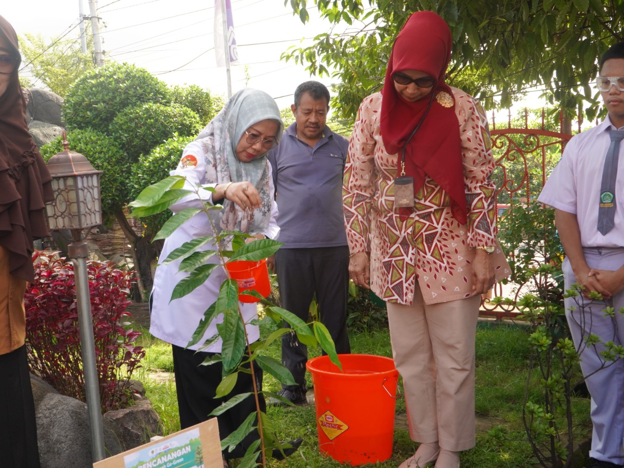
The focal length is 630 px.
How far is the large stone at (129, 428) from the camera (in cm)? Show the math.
Edge pixels: (106, 427), (155, 410)
Actual span ~ 24.8 cm
Apparent span = sqrt((155 - 106)**2 + (427 - 410)**2) = 52 px
Depth = focal length * actual span / apparent span = 630 * 24.8 / 52 = 300.5 cm
